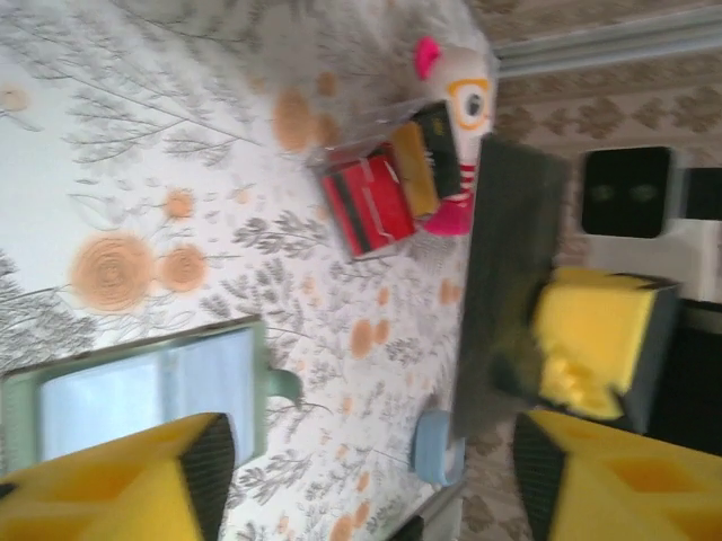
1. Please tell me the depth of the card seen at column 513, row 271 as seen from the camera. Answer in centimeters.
Around 13.0 cm.
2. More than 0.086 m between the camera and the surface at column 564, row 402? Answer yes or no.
Yes.
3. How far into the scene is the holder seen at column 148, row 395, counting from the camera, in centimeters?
Close to 24.6 cm.
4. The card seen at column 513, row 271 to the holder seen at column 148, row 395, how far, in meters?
They're about 0.214 m apart.
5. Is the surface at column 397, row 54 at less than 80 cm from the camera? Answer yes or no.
Yes.
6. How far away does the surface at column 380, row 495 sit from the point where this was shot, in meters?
Its depth is about 0.513 m.
